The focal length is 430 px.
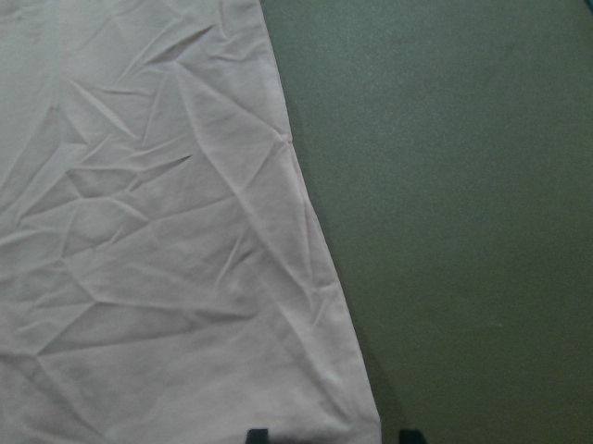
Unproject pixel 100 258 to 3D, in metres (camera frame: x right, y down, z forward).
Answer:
(-0.089, 0.017, 0.193)

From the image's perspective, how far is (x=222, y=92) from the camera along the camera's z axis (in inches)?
8.34

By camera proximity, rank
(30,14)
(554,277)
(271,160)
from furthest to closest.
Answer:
(30,14) > (271,160) > (554,277)

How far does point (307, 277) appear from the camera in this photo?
17.7cm

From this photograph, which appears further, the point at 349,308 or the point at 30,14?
the point at 30,14

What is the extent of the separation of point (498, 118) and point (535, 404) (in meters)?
0.117

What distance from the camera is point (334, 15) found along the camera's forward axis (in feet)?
0.716

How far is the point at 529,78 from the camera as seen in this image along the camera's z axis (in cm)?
19.4

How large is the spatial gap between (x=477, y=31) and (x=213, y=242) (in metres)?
0.159

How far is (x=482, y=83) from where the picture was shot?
0.642 feet

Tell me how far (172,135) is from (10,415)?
13.9 cm

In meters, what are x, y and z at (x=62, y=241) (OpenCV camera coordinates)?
(-0.108, 0.010, 0.197)

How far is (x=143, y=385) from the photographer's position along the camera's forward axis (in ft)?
0.566

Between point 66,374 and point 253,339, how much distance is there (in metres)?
0.080

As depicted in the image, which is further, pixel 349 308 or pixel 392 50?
pixel 392 50

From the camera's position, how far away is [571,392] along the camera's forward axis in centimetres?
15.3

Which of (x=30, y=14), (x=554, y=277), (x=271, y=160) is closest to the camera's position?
(x=554, y=277)

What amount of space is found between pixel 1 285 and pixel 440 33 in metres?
0.237

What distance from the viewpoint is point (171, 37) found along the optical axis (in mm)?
227

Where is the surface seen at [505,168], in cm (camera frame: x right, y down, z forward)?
(8.8, -2.2, 18.2)

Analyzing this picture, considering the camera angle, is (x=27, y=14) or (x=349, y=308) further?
(x=27, y=14)

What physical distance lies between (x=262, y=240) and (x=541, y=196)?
117 mm

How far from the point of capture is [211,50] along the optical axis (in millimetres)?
221
